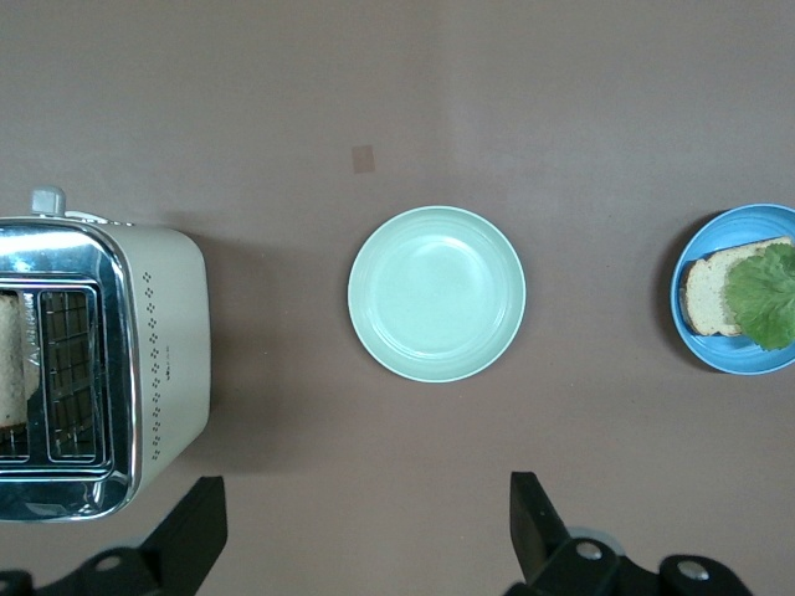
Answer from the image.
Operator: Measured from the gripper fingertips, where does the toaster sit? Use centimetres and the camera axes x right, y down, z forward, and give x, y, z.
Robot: -22.0, -5.6, 20.8
